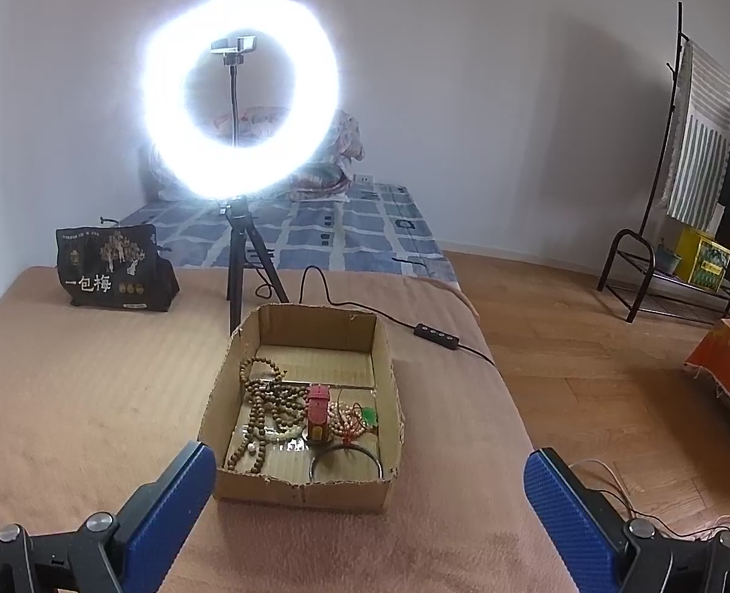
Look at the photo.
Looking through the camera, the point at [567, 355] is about 114.9cm away.
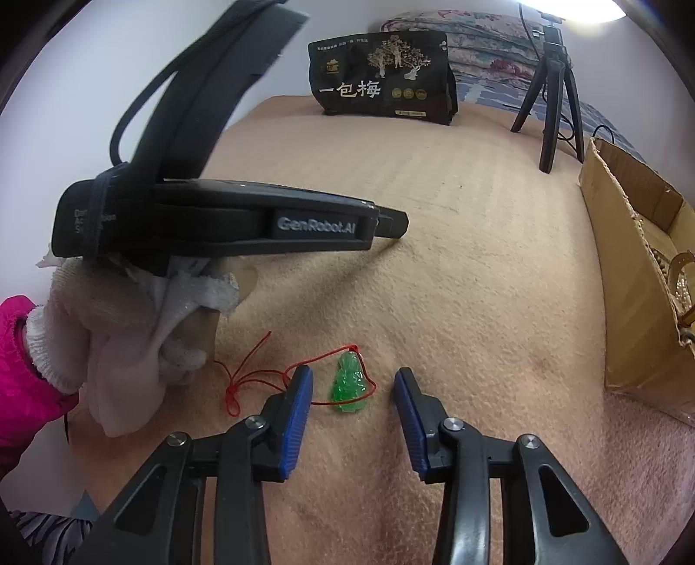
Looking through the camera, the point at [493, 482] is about 8.7cm away.
